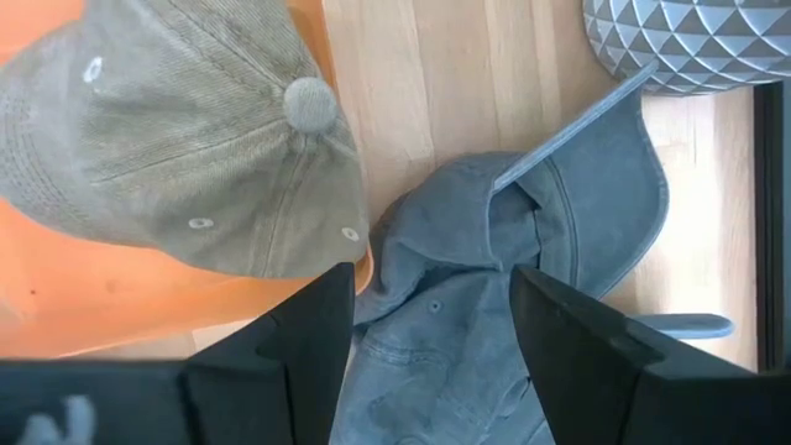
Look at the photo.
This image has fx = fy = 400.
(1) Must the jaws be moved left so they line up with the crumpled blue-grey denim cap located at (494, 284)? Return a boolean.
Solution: False
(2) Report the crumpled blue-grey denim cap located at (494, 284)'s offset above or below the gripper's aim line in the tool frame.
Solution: 5.8 cm down
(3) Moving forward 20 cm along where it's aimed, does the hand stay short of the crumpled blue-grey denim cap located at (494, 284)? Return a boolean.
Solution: False
